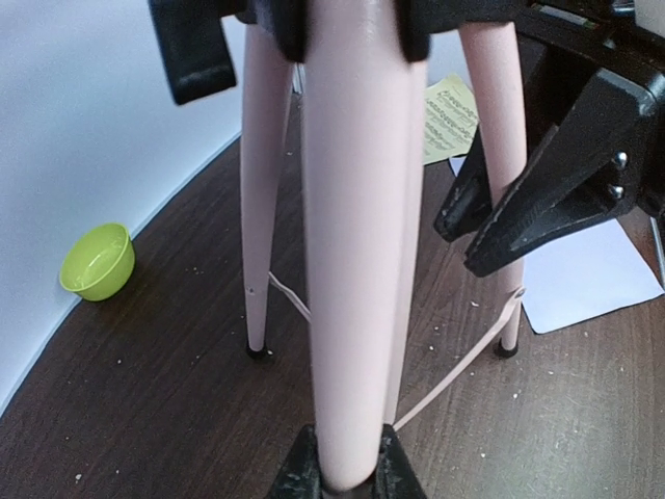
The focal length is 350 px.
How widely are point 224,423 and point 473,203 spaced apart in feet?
0.90

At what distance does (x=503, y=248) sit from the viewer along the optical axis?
0.357 feet

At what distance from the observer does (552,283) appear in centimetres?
33.6

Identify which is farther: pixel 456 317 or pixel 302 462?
pixel 456 317

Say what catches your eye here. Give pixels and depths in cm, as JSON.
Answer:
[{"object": "lime-green bowl", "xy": [97, 262], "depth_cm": 39.9}, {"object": "stand", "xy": [358, 260], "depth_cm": 4.8}]

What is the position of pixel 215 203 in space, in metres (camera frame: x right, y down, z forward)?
(-0.181, -0.081, 0.475)

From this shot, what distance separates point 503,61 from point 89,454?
1.400 feet

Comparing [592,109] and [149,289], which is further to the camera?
[149,289]

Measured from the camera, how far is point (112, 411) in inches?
11.25

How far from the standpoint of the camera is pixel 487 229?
0.11 metres

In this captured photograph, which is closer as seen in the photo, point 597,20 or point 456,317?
point 597,20

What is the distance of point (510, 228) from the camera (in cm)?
10.2

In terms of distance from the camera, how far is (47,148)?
31.4 cm

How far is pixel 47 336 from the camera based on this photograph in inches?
14.10

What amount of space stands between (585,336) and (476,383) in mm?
133

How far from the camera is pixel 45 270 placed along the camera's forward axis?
0.35m

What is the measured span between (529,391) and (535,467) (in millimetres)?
70

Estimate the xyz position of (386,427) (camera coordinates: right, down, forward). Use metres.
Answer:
(0.012, 0.046, 0.087)
